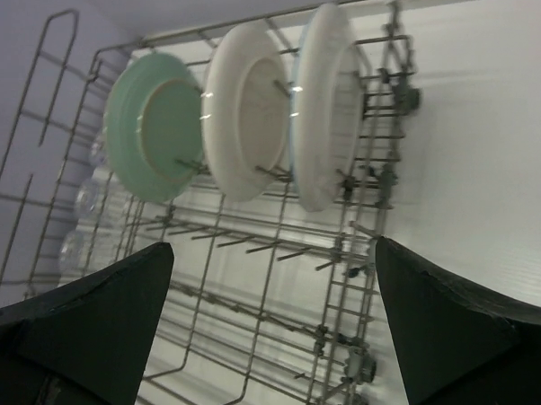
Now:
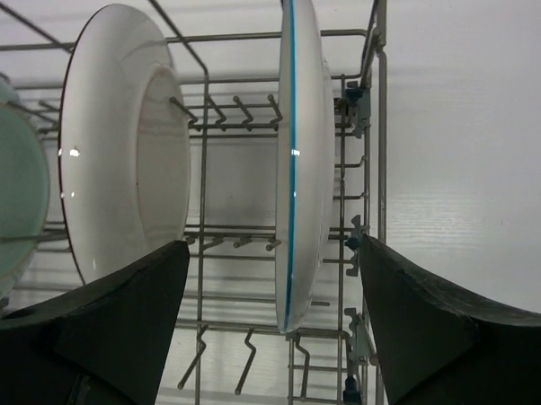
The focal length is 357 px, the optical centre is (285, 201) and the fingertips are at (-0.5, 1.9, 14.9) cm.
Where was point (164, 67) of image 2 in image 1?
[264, 61]
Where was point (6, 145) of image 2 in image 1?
[188, 107]
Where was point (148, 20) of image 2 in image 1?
[265, 36]
